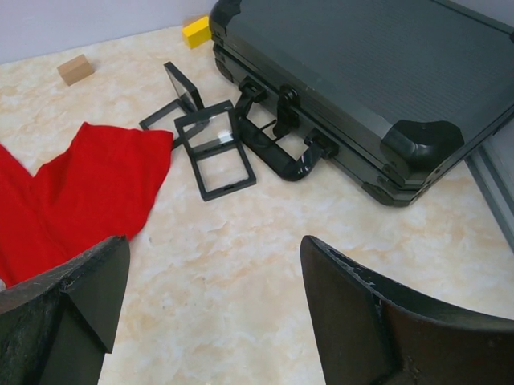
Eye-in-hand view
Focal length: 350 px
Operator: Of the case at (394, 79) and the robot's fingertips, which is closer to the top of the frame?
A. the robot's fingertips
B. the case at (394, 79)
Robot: B.
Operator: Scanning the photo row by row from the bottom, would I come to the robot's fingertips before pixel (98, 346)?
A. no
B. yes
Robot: A.
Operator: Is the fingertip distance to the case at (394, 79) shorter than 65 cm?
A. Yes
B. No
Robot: A.
